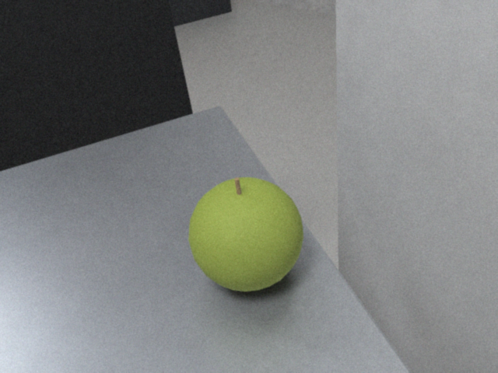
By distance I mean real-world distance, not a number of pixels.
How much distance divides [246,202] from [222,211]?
0.045 feet

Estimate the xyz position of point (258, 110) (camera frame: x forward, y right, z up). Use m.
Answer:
(2.039, 0.038, 0.299)

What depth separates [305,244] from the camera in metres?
0.326

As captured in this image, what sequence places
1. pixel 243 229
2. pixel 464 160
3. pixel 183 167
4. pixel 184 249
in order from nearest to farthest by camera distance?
pixel 243 229 < pixel 184 249 < pixel 464 160 < pixel 183 167

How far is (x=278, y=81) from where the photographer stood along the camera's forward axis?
219.9cm

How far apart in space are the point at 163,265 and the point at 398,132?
233 mm

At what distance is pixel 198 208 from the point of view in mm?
286

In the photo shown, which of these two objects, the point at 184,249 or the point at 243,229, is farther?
the point at 184,249

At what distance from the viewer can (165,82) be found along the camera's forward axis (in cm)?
66.4

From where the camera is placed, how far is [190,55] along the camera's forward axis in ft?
8.216

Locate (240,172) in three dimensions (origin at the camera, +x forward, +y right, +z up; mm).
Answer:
(392, -6, 11)

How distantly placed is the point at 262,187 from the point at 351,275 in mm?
412

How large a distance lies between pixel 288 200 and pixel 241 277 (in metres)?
0.050

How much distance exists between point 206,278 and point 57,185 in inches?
6.50

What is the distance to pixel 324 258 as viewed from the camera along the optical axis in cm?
31.6

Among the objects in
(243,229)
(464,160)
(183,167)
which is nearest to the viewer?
(243,229)

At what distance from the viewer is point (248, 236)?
10.42 inches

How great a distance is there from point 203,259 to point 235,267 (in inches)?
0.77

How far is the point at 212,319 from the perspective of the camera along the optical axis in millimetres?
290

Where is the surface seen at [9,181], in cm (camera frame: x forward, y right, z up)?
(41.8, -19.3, 0.4)

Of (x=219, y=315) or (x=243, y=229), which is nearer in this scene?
(x=243, y=229)

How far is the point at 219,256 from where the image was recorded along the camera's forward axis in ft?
0.881

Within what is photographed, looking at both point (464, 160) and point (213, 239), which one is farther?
point (464, 160)
